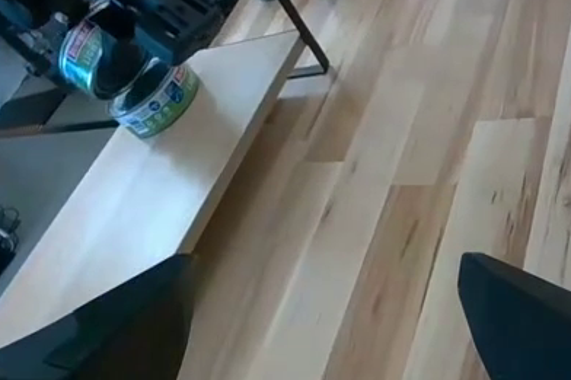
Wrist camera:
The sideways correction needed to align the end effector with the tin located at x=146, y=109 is 14 centimeters left.
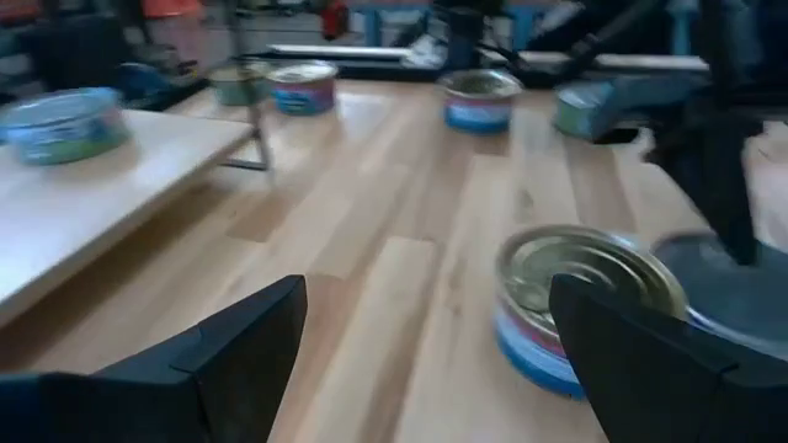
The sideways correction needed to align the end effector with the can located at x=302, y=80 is 12 centimeters left.
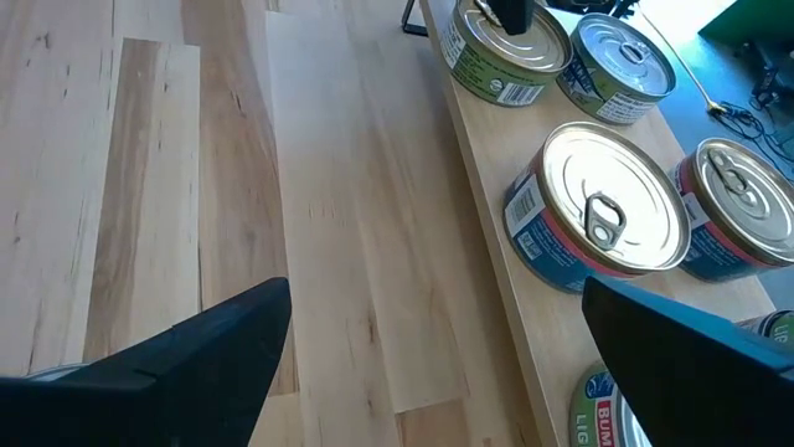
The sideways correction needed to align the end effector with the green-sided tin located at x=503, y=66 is 5 centimeters right.
